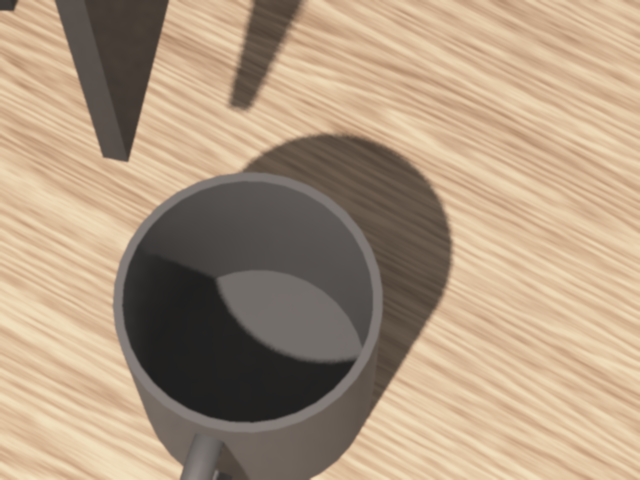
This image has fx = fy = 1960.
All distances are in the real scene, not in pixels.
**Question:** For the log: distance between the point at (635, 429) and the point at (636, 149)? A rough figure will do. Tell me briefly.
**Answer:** approx 108 mm

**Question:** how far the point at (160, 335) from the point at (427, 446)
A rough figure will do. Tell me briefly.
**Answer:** Around 105 mm, point to point.

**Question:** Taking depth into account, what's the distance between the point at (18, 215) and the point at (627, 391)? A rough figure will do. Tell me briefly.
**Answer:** About 234 mm.

